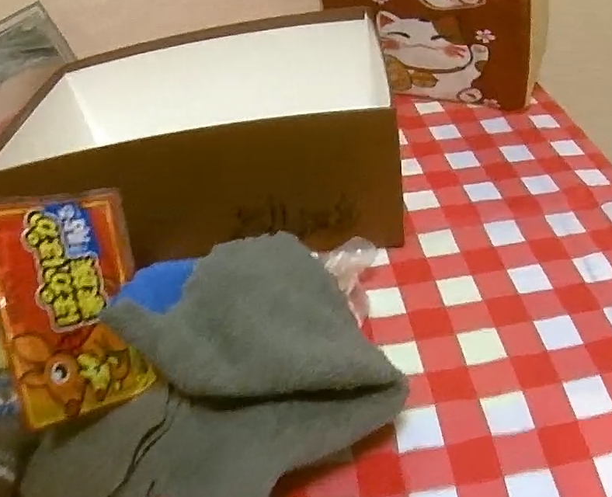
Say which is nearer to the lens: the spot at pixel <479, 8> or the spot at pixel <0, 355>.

The spot at pixel <0, 355> sits closer.

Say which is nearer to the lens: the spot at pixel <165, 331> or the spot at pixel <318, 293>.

The spot at pixel <165, 331> sits closer.

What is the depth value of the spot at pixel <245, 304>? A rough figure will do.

Its depth is about 32 centimeters.

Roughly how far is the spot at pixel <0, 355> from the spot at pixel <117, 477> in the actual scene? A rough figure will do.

Straight line: 12 centimeters.

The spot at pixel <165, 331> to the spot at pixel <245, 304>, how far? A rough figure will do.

5 centimeters or so.

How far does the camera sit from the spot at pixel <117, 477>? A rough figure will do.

Somewhere near 31 centimeters.

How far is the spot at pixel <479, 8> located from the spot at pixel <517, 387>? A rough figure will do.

Around 38 centimeters, point to point.

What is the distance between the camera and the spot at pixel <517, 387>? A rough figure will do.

That's 33 centimeters.

